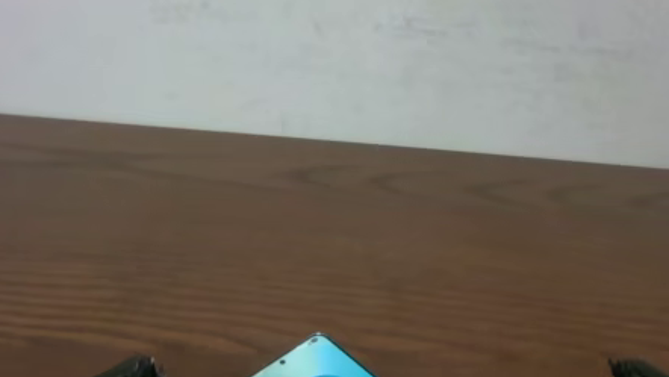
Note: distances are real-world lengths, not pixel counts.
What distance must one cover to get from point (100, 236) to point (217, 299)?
0.412 ft

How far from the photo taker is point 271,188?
501 mm

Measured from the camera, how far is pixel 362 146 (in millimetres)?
611

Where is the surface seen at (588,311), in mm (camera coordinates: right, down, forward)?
(200, 97, 366)

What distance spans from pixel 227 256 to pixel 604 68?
0.49 metres

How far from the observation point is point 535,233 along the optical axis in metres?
0.46

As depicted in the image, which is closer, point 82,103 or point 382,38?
point 382,38

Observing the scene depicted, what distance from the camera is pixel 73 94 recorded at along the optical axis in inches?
23.77

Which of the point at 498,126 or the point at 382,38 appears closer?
the point at 382,38

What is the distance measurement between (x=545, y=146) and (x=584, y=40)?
136mm

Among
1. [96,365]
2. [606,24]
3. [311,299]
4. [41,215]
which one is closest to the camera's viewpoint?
[96,365]

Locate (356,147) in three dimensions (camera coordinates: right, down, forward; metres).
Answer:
(0.028, -0.050, 0.610)

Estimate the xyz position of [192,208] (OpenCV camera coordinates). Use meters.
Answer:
(-0.127, 0.018, 0.459)

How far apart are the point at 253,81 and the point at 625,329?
0.46 metres

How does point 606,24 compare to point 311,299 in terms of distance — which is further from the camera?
point 606,24

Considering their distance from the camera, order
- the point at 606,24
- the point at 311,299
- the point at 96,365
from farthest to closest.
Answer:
1. the point at 606,24
2. the point at 311,299
3. the point at 96,365

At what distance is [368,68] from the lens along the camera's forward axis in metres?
0.58

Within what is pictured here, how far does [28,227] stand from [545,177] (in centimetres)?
52.6

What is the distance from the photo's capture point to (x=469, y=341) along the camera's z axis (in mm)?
331

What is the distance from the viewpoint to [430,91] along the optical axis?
0.59 meters

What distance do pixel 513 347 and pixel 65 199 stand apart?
0.40 metres

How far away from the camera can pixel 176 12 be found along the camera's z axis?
56.2 centimetres

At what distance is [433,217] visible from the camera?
476 mm
